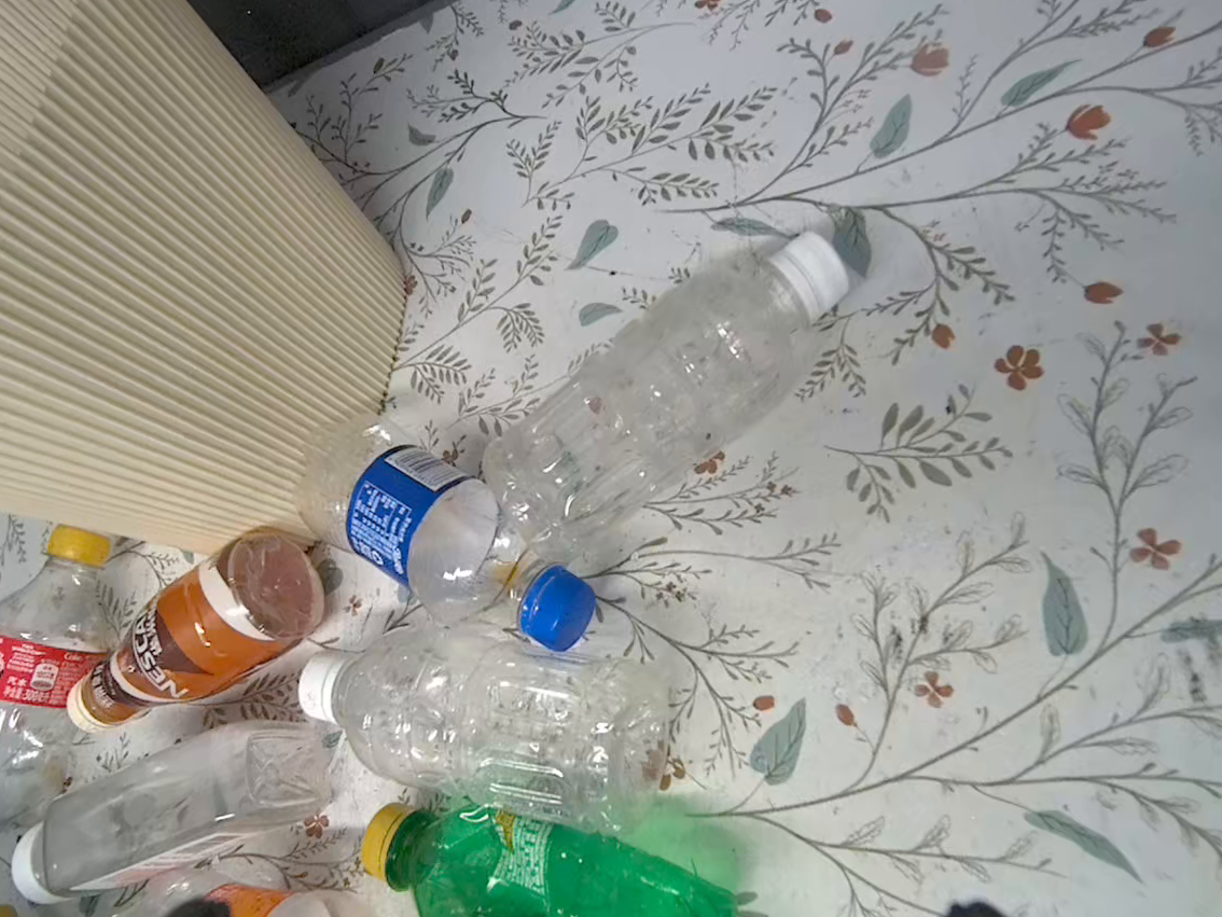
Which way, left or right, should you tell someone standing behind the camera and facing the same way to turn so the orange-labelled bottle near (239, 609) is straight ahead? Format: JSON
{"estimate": "left"}
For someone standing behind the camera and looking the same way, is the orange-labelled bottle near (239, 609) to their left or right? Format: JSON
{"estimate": "left"}
